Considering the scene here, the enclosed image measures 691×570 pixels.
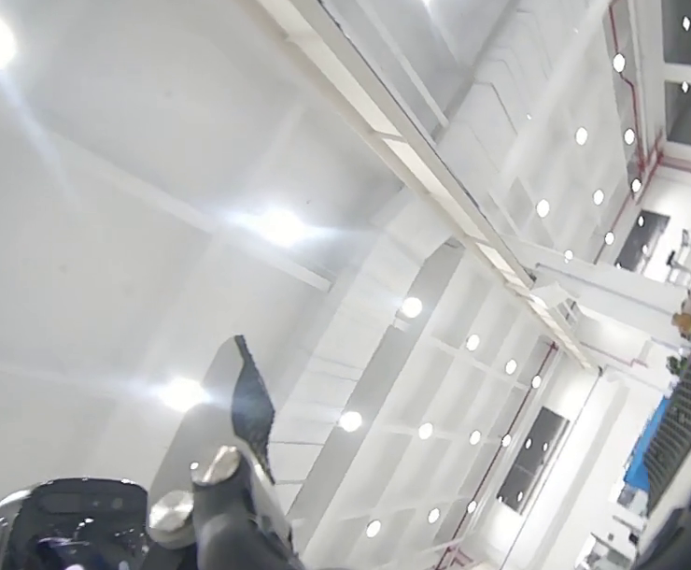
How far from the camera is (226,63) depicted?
4072 mm

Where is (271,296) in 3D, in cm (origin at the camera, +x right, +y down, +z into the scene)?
(-74.4, 11.3, 500.8)

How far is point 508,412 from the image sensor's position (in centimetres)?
785.7

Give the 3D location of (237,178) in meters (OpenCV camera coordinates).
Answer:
(-0.951, -0.993, 4.434)

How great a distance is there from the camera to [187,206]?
168.46 inches

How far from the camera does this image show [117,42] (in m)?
3.667

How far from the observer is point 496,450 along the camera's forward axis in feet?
25.418

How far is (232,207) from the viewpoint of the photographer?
4.495 m

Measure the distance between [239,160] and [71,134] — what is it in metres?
1.268

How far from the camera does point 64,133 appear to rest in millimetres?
3697

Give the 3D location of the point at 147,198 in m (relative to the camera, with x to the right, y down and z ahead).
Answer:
(-1.608, -0.721, 4.103)

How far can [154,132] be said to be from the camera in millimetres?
3995

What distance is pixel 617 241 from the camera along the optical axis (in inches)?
296.38
